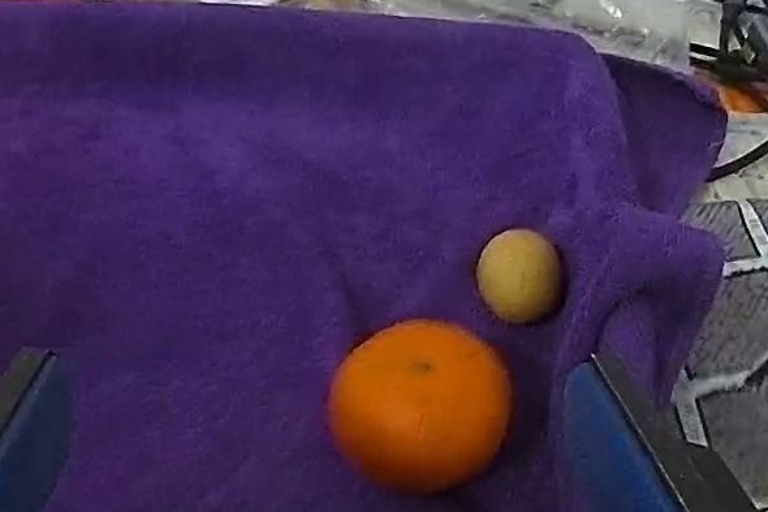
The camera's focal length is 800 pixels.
If a scanner read this picture from top to bottom, which of the small yellow fruit at pixel (x=520, y=272) or the mandarin at pixel (x=419, y=407) would get scanned last?
Options: the mandarin | the small yellow fruit
Answer: the mandarin
Which side edge, left or right, could the small yellow fruit at pixel (x=520, y=272) reach only after the longer sideways trip?
Options: left | right
Answer: left
